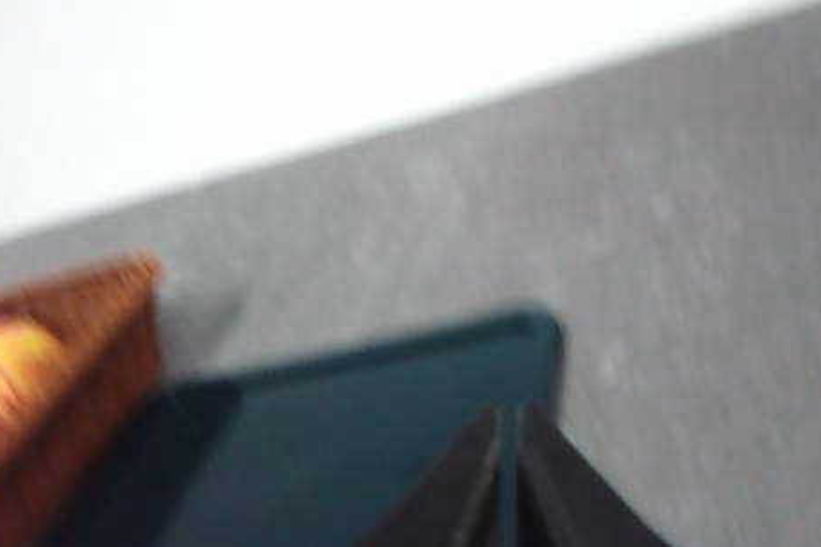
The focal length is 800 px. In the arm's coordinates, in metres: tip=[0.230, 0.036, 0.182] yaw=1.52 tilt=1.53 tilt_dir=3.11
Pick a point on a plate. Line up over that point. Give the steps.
Plate: at (276, 494)
Going straight down, the gripper lands: below the picture
Error right in the picture ≈ -0.169 m
Error up in the picture ≈ 0.194 m
Picture right, in the arm's axes = (cos(yaw), sin(yaw)) = (cos(1.52), sin(1.52)) = (0.051, 0.999)
Picture up, in the arm's axes = (-sin(yaw), cos(yaw)) = (-0.999, 0.051)
Move = error right × picture right + error up × picture up = -0.169 × (0.051, 0.999) + 0.194 × (-0.999, 0.051) = (-0.202, -0.159) m
Goal = tip + move = (0.230, 0.036) + (-0.202, -0.159) = (0.028, -0.123) m
Distance to move = √((-0.202)² + (-0.159)²) = 0.257 m
Already lined up (within 0.02 m)? 0.257 ≥ 0.02, so no
